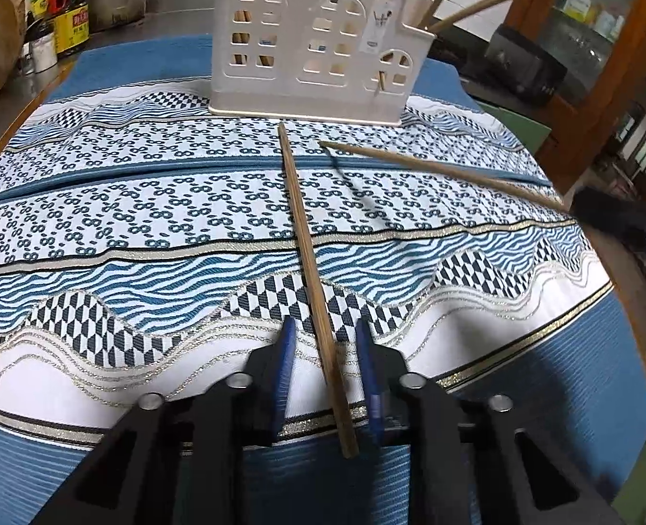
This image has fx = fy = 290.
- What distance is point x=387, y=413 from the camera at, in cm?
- 7.1 centimetres
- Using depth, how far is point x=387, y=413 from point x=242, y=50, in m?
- 0.247 metres
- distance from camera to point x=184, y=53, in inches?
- 11.6 inches
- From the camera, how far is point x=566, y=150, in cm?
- 82.1 centimetres
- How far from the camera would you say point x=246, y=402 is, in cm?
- 7.5 centimetres
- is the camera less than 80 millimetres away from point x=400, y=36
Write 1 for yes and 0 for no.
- 0
